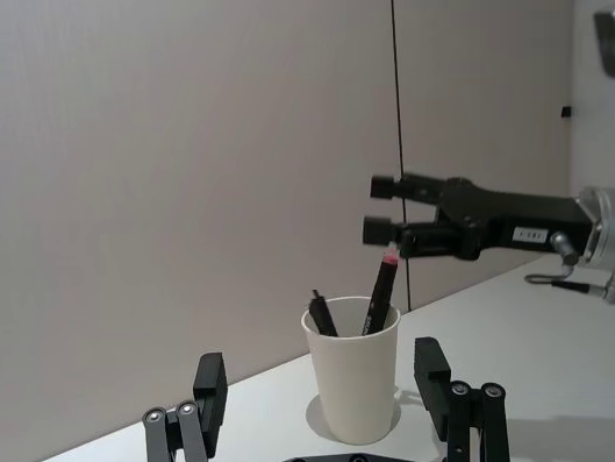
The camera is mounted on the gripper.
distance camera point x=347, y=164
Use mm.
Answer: 560 millimetres
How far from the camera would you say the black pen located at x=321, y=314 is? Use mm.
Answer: 413 millimetres
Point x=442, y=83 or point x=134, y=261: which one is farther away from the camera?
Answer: point x=442, y=83
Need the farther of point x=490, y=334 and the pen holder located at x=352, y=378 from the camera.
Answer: point x=490, y=334
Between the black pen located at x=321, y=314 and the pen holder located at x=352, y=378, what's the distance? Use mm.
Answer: 60 millimetres
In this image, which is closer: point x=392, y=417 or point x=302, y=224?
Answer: point x=392, y=417
